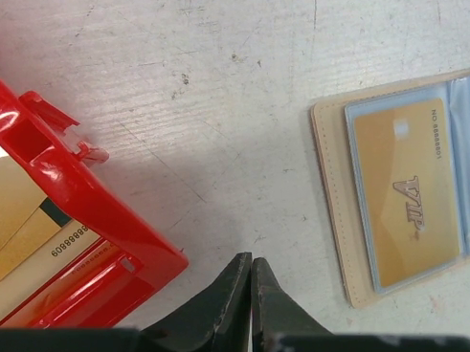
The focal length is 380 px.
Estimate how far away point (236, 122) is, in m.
0.168
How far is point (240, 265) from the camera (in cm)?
12.9
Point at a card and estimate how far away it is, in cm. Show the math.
Location: (405, 162)
Opposite edges: (397, 107), (418, 274)
Size in the image = sqrt((418 - 397)^2 + (274 - 107)^2) = 168 px
Physical size: about 8.5 cm
Distance from the camera = focal length * physical size / size in the image = 380 * 8.5 / 168 = 19.2 cm
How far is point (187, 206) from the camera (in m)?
0.167
